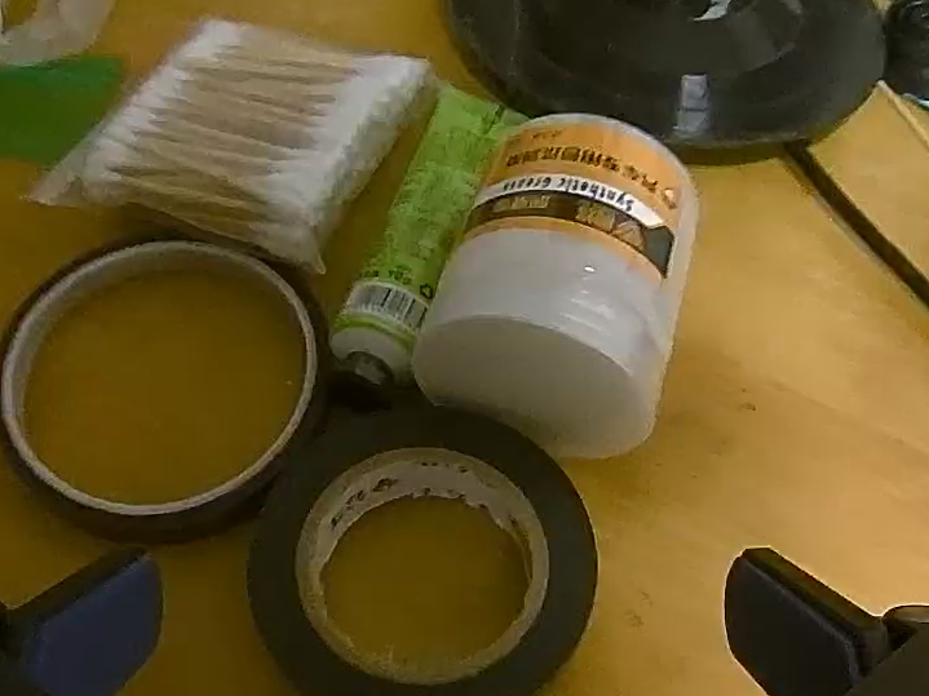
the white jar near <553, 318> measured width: 47 mm
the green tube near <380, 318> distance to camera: 217 mm
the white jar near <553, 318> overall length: 69 mm
